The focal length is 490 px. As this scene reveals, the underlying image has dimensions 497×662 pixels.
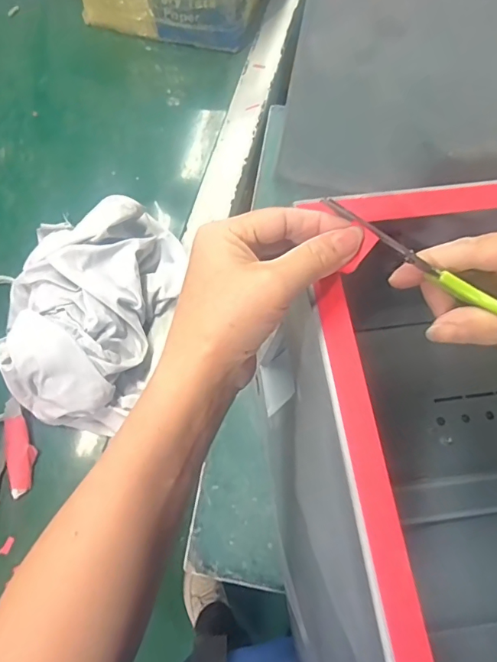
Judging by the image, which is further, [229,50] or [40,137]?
[229,50]

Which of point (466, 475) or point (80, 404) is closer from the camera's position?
point (80, 404)

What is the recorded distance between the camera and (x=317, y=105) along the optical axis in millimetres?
493

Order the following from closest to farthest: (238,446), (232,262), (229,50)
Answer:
(232,262), (238,446), (229,50)

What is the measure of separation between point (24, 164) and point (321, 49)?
0.418 meters

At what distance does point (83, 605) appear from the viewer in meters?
0.214

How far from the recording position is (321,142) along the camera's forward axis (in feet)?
1.770

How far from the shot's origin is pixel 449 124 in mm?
500

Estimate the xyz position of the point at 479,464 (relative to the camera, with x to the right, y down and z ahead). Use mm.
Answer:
(246, 140, 563)

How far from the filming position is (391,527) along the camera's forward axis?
9.06 inches

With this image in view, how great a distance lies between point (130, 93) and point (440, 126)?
1.381 ft

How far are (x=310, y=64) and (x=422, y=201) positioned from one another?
0.255m

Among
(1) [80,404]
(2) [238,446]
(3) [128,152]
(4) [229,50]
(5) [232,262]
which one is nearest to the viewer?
(5) [232,262]

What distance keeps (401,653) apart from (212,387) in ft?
0.425

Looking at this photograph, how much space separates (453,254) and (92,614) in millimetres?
233

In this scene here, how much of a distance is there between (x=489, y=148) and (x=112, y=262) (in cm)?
42.9

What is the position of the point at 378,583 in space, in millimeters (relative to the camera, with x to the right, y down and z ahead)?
(54, 106, 224)

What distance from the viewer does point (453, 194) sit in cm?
28.1

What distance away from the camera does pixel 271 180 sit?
64.2 cm

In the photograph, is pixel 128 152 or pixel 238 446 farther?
pixel 128 152

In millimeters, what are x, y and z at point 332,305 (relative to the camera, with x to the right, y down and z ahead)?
(43, -14, 256)

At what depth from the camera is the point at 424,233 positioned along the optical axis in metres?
0.341

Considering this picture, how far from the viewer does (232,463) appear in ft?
1.755
